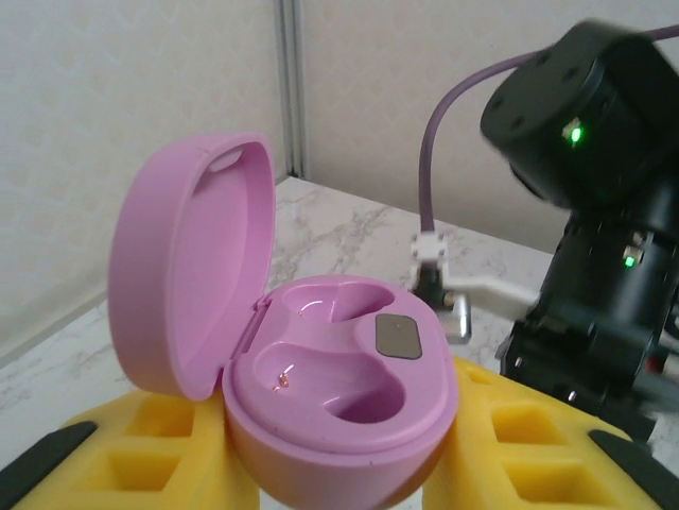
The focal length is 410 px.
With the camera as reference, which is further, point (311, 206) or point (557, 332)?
point (311, 206)

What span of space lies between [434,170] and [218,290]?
0.73 metres

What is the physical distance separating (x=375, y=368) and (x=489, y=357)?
47.4 cm

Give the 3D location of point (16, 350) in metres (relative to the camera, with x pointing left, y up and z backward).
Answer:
(0.399, -0.119, -0.509)

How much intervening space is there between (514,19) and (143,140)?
557mm

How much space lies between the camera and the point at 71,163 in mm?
511

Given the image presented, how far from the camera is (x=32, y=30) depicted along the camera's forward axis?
1.415 feet

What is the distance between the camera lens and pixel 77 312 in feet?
1.84

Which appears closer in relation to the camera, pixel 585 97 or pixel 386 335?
pixel 386 335

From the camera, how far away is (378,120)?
2.555 ft

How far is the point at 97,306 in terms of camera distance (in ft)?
1.86

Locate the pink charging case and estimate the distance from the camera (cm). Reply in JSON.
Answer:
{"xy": [340, 393], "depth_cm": 7.0}

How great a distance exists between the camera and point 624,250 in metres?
0.20

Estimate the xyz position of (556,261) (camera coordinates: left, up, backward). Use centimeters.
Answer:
(-11.7, -0.4, -22.0)

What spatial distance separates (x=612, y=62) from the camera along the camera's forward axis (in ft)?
0.54

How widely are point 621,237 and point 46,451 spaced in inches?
9.09

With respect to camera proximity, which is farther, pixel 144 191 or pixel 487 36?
pixel 487 36

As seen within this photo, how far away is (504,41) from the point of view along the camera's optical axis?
0.60 metres
